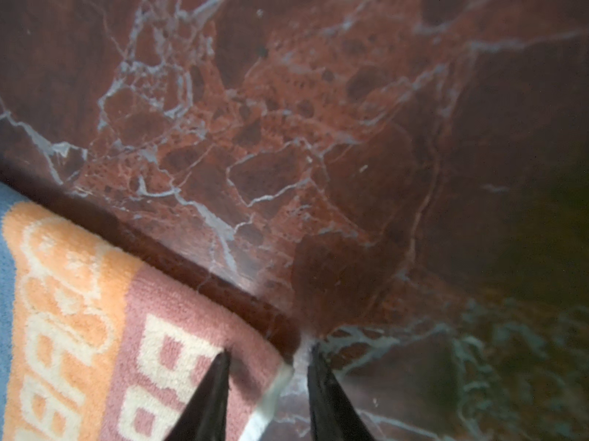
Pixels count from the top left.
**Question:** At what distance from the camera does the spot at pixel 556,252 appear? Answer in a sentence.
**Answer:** That's 7.8 cm.

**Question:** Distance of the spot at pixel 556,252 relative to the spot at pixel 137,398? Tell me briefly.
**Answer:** Best guess: 16.0 cm.

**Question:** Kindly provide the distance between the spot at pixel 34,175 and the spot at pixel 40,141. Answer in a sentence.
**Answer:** I get 1.6 cm.

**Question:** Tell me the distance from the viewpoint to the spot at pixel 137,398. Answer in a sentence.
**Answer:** The spot at pixel 137,398 sits about 10.5 cm away.

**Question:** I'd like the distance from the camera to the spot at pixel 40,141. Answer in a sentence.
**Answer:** That's 9.7 cm.

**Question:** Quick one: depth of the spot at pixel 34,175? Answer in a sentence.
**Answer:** I'd estimate 10.1 cm.

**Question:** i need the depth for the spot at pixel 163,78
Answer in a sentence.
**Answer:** I'd say 8.4 cm.

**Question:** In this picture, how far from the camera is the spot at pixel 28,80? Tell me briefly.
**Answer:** About 9.2 cm from the camera.

